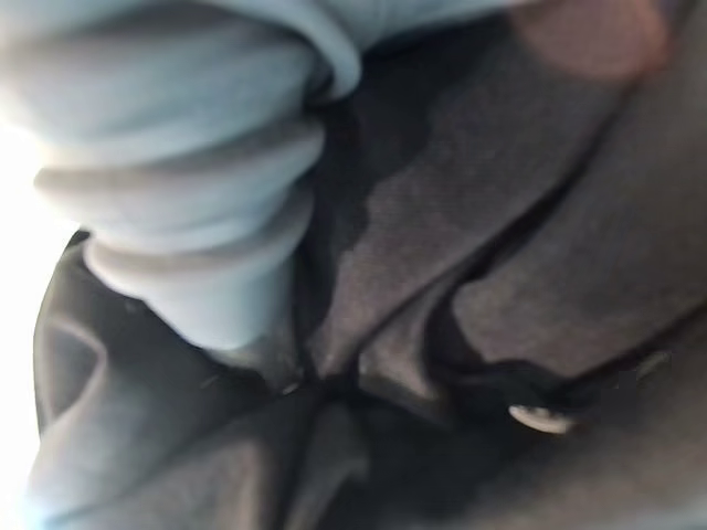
Looking through the camera, the spot at <676, 304> is about 3.2 in away.
From the spot at <130, 219> to the spot at <690, 264> it is 4.7 in.
The distance between the lens and the spot at <345, 69> is 2.6 in.
The distance from the camera to the spot at <130, 219> is 2.4 in.
The distance from the spot at <690, 261> to the spot at <603, 458> is 2.0 in.
